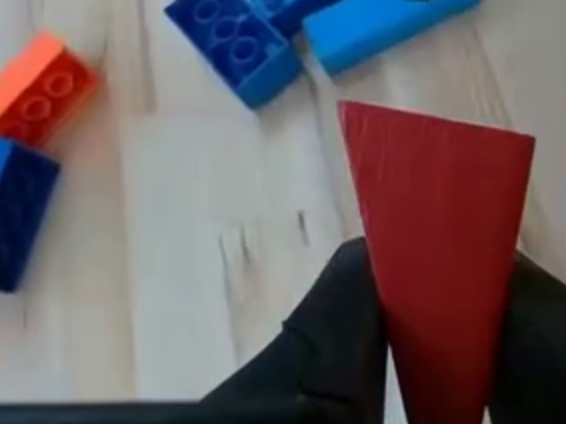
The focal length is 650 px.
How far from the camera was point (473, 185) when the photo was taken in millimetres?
80

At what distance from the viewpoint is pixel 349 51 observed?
27.5 centimetres

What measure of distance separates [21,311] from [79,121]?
0.09 meters

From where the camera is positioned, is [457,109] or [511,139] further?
[457,109]

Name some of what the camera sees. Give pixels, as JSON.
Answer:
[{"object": "light blue bar", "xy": [393, 9]}]

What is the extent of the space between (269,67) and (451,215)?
20.9 cm

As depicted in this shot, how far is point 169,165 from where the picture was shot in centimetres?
30.5

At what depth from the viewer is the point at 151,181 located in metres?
0.31

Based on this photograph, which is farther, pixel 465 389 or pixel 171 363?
pixel 171 363

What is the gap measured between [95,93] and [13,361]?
13.0cm

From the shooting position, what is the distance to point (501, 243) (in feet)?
0.26

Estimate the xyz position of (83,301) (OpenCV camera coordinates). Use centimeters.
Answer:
(-8.6, 3.8, 30.0)

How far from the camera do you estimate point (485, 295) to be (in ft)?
0.27

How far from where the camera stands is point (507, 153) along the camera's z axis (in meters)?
0.08

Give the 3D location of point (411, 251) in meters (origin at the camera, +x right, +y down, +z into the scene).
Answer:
(0.017, 0.005, 0.083)

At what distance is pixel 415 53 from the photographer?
10.85 inches

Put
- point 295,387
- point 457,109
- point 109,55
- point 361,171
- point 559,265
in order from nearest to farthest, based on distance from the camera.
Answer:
1. point 295,387
2. point 361,171
3. point 559,265
4. point 457,109
5. point 109,55
